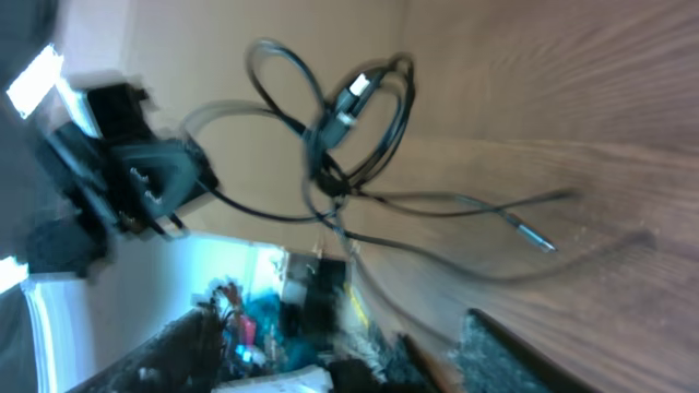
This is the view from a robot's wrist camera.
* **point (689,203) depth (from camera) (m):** 0.260
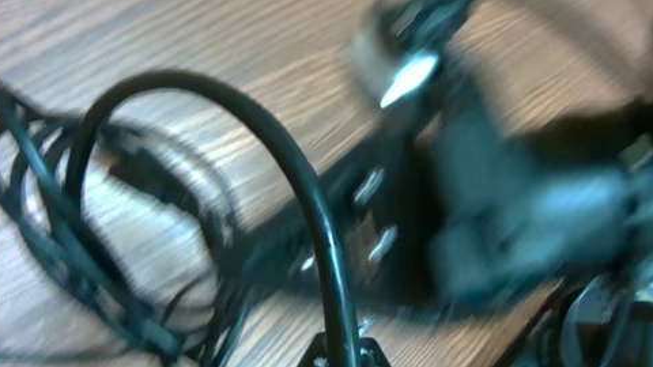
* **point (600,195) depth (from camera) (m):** 0.123
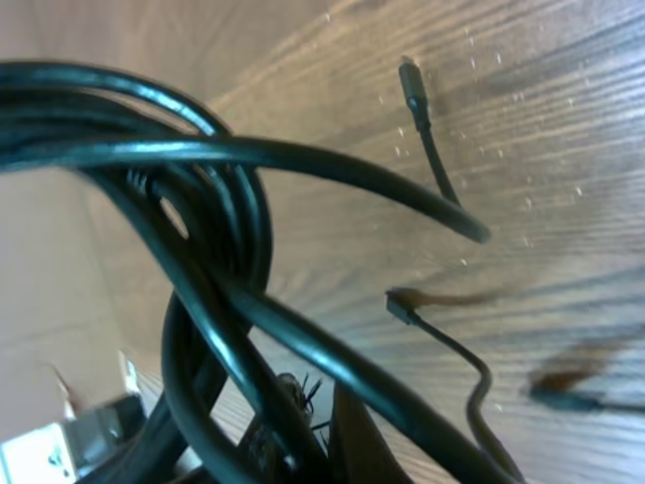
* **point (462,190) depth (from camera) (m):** 0.225
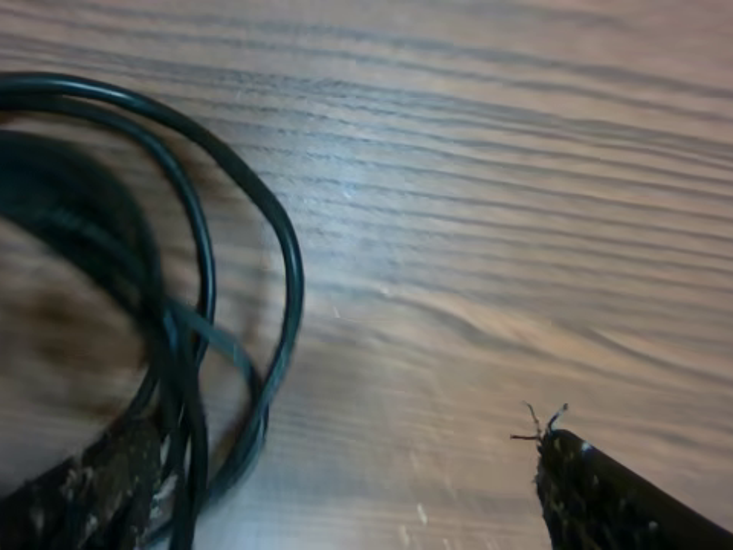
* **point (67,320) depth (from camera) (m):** 0.149
